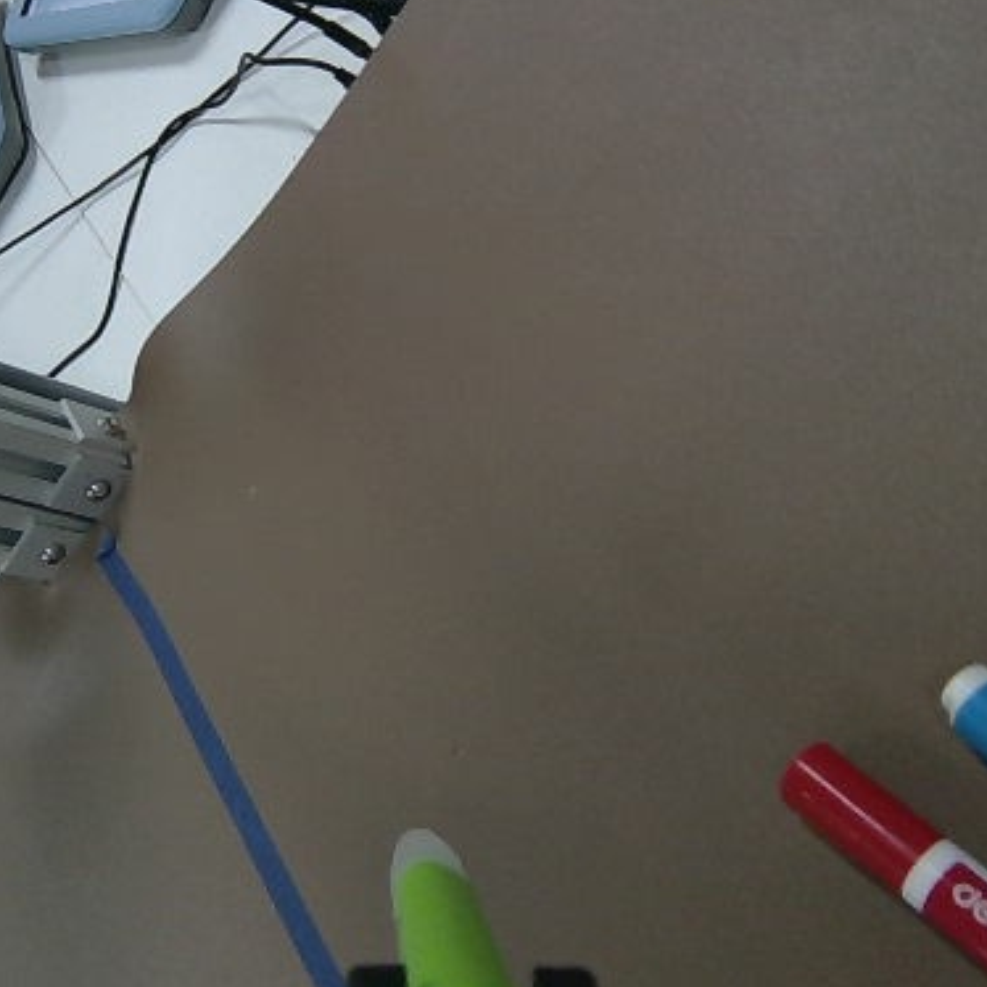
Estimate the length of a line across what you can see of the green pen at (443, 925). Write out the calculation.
True span ≈ 1.2 cm
Opposite edges: (399, 933), (482, 918)
Apparent span = √((482 − 399)² + (933 − 918)²) = 84 px
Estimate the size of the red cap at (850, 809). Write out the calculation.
True span ≈ 2.9 cm
Opposite edges: (791, 762), (915, 861)
Apparent span = √((915 − 791)² + (861 − 762)²) = 159 px
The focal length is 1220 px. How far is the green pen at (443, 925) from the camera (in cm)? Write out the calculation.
Depth = focal length × true span ÷ apparent span = 1220 × 1.2 ÷ 84 = 17.4 cm
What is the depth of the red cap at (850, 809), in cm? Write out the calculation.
Depth = focal length × true span ÷ apparent span = 1220 × 2.9 ÷ 159 = 22.3 cm
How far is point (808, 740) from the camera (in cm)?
25.3
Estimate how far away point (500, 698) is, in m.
0.310
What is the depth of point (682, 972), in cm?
26.0
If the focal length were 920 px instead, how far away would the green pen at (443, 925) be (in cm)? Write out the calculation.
Depth = focal length × true span ÷ apparent span = 920 × 1.2 ÷ 84 = 13.1 cm
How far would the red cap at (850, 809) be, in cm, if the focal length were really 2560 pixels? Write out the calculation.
Depth = focal length × true span ÷ apparent span = 2560 × 2.9 ÷ 159 = 46.7 cm
